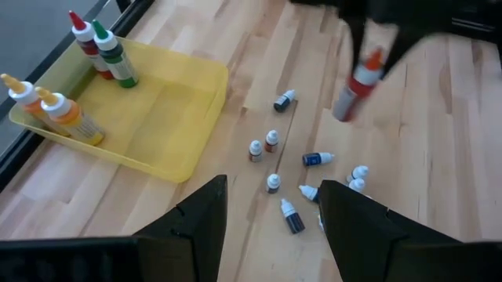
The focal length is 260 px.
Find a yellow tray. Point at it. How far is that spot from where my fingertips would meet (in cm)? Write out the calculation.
Where the fingertips would meet: at (276, 187), depth ≈ 11.0 cm
Yellow tray: at (155, 117), depth ≈ 41.8 cm
Ahead = object depth - fingertip depth = 41.8 - 11.0 = 30.8 cm
Right of the fingertips ≈ -17.1 cm
Down from the fingertips ≈ -6.3 cm
Straight-line distance = √(ahead² + right² + down²) = √(30.8² + (-17.1)² + (-6.3)²) = 35.8 cm
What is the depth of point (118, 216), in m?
0.345
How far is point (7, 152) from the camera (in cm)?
36.3
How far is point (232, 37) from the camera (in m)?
0.507
